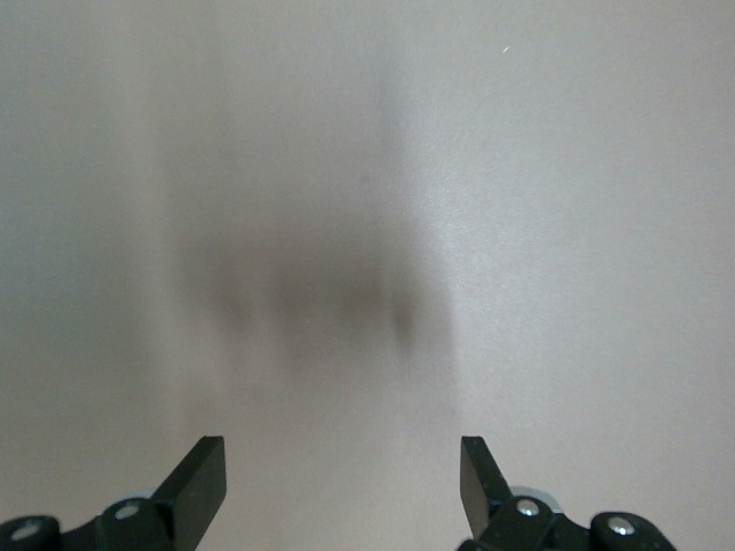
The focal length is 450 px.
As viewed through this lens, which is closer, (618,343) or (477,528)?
(477,528)

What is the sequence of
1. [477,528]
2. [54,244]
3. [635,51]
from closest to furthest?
[477,528]
[635,51]
[54,244]

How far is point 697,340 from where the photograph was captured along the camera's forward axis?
241 mm

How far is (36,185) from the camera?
254 millimetres

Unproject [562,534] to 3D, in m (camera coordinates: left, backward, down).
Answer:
(-0.045, -0.102, 0.060)

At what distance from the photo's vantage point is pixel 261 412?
0.856ft

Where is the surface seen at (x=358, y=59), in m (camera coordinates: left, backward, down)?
(0.005, -0.236, -0.114)

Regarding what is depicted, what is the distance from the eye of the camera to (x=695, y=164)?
23.1 cm

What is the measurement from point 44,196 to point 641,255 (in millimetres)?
334

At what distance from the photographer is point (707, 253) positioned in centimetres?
23.5

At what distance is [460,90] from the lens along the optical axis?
0.234 meters

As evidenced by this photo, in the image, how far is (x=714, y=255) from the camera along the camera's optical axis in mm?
235

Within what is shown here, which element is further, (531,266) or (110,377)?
(110,377)

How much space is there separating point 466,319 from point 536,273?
4.6cm

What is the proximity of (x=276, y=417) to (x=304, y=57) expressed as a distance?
7.92 inches

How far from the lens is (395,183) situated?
242 millimetres

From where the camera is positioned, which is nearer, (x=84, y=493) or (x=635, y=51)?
(x=635, y=51)

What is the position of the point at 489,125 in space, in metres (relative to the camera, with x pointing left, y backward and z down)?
(-0.064, -0.235, -0.079)

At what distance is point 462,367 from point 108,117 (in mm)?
242

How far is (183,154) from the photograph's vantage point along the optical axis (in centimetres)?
24.7

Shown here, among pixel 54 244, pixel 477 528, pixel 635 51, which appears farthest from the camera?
pixel 54 244

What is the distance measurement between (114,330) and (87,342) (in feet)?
0.062

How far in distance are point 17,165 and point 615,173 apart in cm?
32.9
